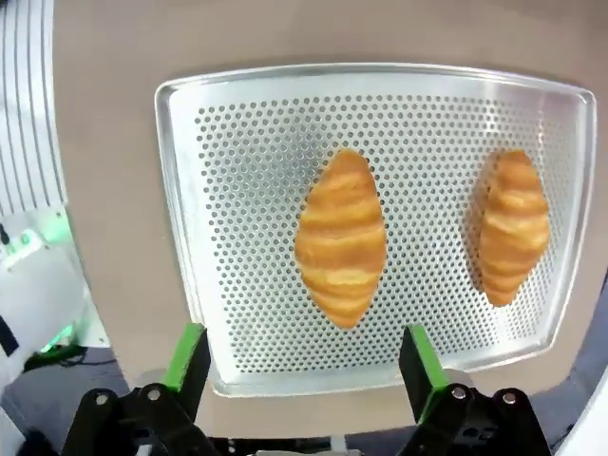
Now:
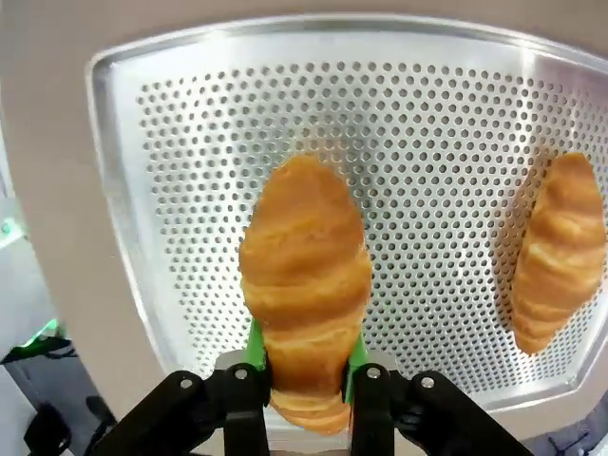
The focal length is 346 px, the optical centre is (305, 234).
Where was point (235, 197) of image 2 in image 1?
[271, 193]
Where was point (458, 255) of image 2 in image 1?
[435, 230]
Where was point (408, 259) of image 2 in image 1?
[398, 235]
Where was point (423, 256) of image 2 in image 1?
[409, 232]
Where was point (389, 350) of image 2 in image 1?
[388, 312]
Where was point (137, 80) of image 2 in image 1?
[195, 104]
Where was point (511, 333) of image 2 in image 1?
[483, 295]
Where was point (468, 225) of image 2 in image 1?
[441, 207]
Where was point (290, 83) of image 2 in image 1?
[313, 110]
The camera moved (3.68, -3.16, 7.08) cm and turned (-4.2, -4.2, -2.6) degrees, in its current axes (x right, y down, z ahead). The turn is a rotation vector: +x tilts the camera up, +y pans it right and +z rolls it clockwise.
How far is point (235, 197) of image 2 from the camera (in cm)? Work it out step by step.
In image 1: (271, 193)
Lens distortion: small
Corrected for the turn = (271, 193) rotated by (4.2, 4.2, 2.6) degrees = (299, 166)
Shift in x = 299 - 235 = 64 px
Pixels from centre = 299 - 305 = -6 px
Depth = (focal length · move right - pixels from centre · move ahead) / shift = (346 · 3.68 - (-6) · 7.08) / 64 = (1273.28 - (-42.48)) / 64 = 1315.76 / 64 = 20.6 cm
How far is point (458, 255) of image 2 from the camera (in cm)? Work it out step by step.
In image 1: (435, 230)
Lens distortion: too large to triangulate
Estimated depth ≈ 21.0 cm
